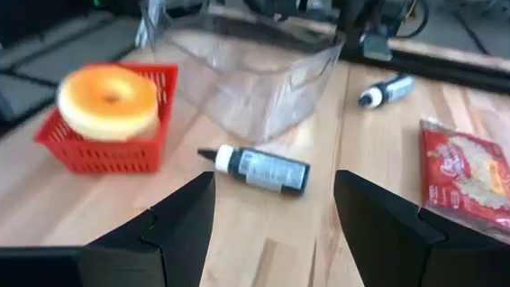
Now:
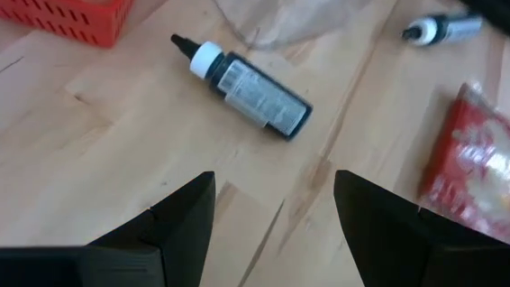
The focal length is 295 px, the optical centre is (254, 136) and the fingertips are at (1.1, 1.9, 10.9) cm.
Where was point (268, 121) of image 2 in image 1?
[282, 183]
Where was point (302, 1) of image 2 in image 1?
[277, 104]
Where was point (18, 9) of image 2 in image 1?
[98, 162]
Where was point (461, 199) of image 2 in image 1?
[458, 198]
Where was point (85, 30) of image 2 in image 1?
[141, 162]
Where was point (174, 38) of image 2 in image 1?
[199, 151]
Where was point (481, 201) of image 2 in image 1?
[476, 195]
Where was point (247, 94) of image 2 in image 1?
[260, 169]
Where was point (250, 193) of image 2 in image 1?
[288, 242]
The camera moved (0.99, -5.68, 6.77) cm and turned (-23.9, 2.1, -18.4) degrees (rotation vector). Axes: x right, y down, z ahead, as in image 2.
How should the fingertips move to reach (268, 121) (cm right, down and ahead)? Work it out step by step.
Same point in image 1: (282, 183)
Lens distortion: small
Without the rotation = (282, 183) rotated by (23.9, -2.1, 18.4) degrees = (275, 65)
Parallax in y = 65 - 121 = -56 px
Pixels from centre = 65 - 136 = -71 px
Depth = (focal length * move down - pixels from centre * move ahead) / parallax = (295 * (-5.68) - (-71) * 6.77) / (-56) = (-1675.6 - (-480.67)) / (-56) = -1194.93 / (-56) = 21.3 cm
Right of the camera = (x - centre x) * depth / focal length = (268 - 254) * 21.3 / 295 = 1.0 cm
Down from the camera = (y - centre y) * depth / focal length = (121 - 136) * 21.3 / 295 = -1.1 cm
From the fingertips = (right, down, depth) - fingertips = (1.0, -1.1, 21.3) - (1.1, 1.9, 10.9) = (-0.1, -3.0, 10.4) cm
Would the fingertips close on that exact spot? no
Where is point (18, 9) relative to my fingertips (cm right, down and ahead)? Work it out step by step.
Same point in image 1: (98, 162)
Lens distortion: small
Without the rotation = (98, 162) rotated by (23.9, -2.1, 18.4) degrees = (90, -24)
Parallax in x = 90 - 18 = 72 px
Pixels from centre = 90 - 254 = -164 px
Depth = (focal length * move right - pixels from centre * move ahead) / parallax = (295 * 0.99 - (-164) * 6.77) / 72 = (292.05 - (-1110.28)) / 72 = 1402.33 / 72 = 19.5 cm
Right of the camera ~ -15.8 cm
Down from the camera ~ -8.5 cm
From the fingertips = (right, down, depth) - fingertips = (-15.8, -8.5, 19.5) - (1.1, 1.9, 10.9) = (-16.9, -10.4, 8.6) cm
Would the fingertips close on that exact spot? no
